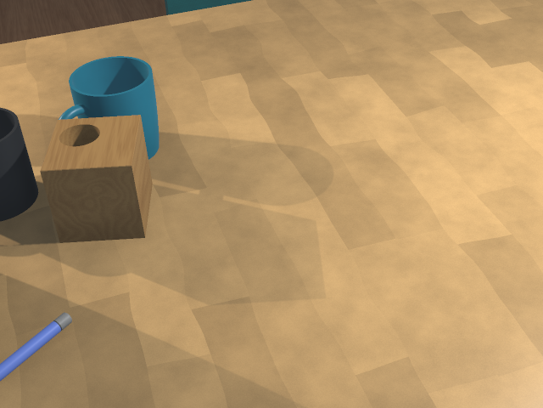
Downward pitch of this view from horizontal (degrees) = 38
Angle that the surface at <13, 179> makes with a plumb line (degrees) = 0
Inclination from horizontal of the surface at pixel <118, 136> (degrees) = 0
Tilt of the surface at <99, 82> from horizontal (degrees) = 89
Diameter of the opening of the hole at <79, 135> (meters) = 0.036
